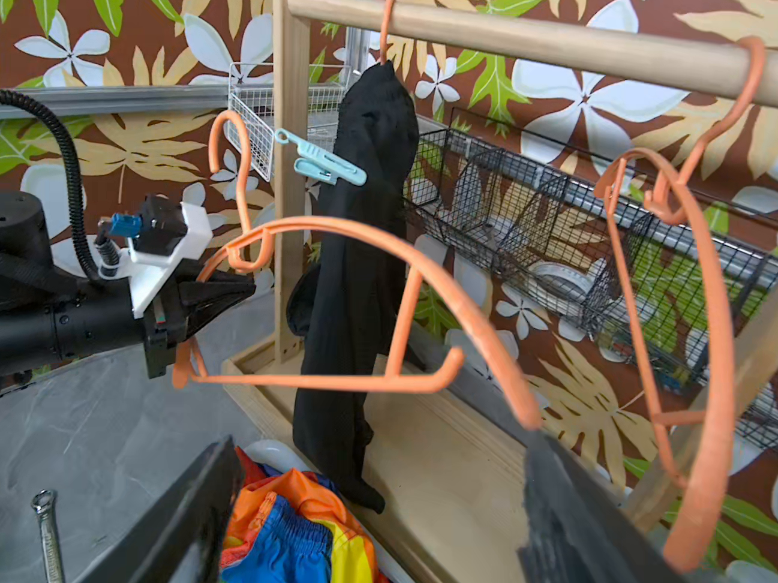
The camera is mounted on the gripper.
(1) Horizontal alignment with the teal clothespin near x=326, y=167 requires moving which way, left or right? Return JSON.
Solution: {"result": "left"}
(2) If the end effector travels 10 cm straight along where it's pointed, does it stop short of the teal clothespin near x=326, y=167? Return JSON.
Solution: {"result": true}
